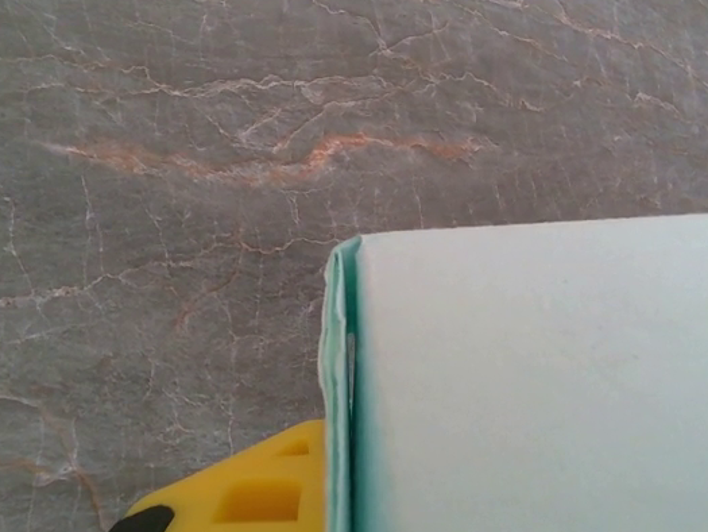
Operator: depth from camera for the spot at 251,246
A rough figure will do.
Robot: Its depth is about 20 cm.
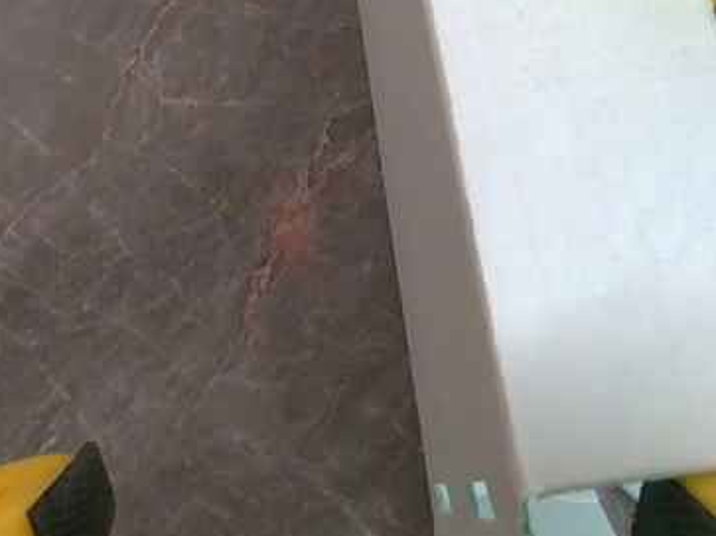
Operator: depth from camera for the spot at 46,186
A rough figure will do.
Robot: Its depth is about 18 cm.
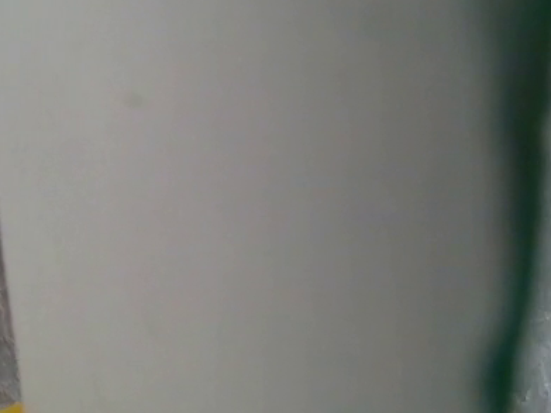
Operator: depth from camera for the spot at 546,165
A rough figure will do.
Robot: Its depth is about 17 cm.
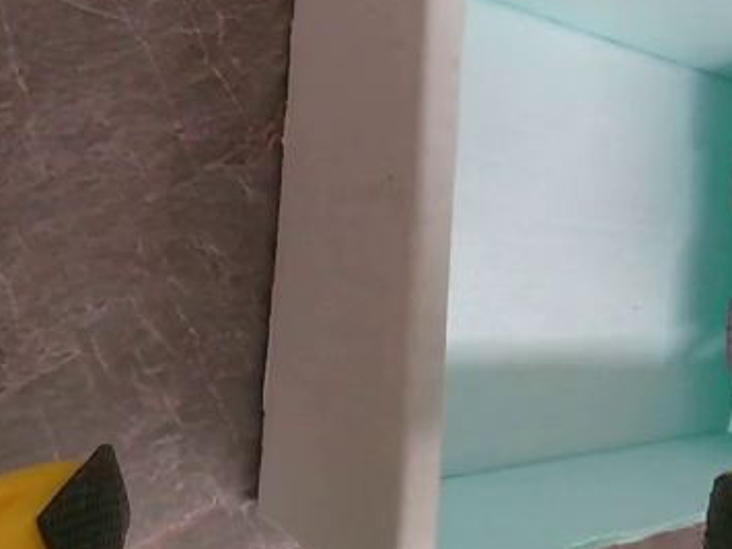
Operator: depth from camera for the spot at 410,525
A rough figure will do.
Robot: Its depth is about 11 cm.
